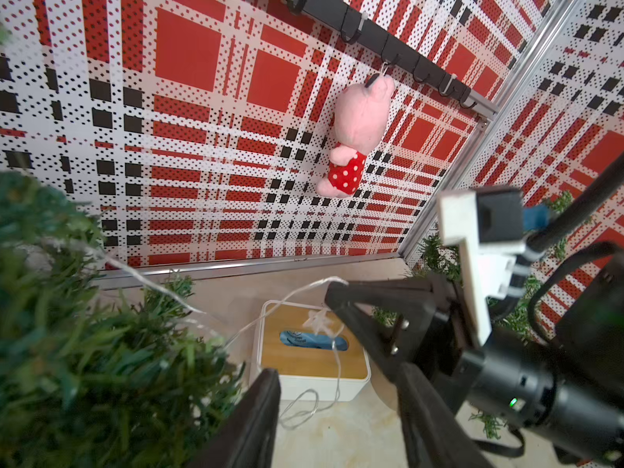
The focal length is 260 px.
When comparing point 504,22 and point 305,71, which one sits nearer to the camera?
point 305,71

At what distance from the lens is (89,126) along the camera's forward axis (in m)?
0.361

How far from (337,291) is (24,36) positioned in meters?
0.390

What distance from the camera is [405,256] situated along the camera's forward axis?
0.868m

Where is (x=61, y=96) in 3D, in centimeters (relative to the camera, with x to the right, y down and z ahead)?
(-28.6, -14.9, 33.3)

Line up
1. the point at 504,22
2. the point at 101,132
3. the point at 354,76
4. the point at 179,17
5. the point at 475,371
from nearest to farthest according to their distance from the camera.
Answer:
the point at 475,371 → the point at 179,17 → the point at 101,132 → the point at 354,76 → the point at 504,22

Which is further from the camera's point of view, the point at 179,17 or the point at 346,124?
the point at 346,124

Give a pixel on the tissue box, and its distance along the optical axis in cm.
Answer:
(308, 360), 39.8 cm

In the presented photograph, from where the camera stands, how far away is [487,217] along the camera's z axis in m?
0.143

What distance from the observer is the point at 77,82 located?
1.079 feet

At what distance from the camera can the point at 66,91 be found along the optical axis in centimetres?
33.1

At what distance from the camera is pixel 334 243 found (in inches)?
29.12

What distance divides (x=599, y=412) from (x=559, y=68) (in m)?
0.708

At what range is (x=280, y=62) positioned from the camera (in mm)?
392

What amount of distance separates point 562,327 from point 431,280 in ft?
0.281

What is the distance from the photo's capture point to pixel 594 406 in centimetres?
14.0

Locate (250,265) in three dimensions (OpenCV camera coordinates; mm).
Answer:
(-133, 64, 604)

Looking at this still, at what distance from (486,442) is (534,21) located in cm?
74.4
